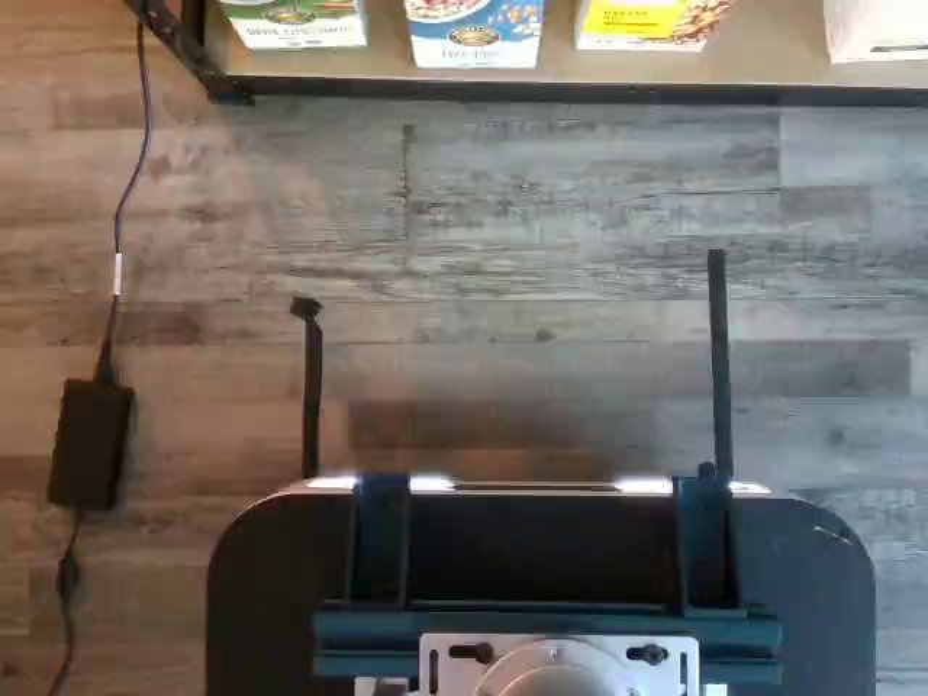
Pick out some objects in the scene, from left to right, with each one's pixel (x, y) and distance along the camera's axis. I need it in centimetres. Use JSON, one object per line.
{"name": "black power adapter", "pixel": [93, 422], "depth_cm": 98.7}
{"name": "blue cereal box", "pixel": [445, 34], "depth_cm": 82.8}

